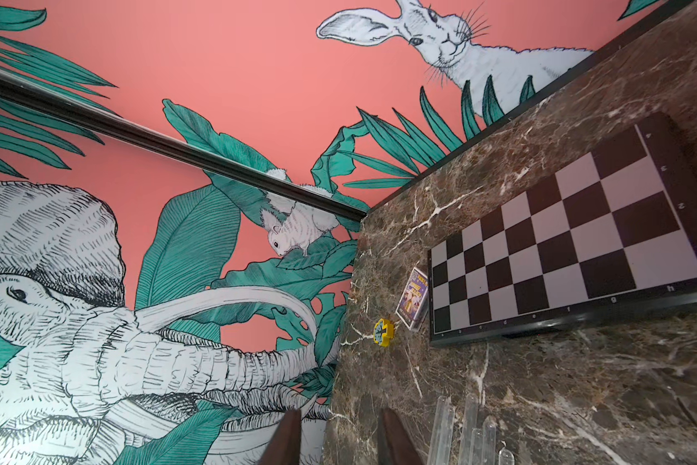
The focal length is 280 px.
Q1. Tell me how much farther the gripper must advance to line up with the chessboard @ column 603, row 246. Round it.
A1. Close to 15 centimetres.

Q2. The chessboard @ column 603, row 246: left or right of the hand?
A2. I'd say right.

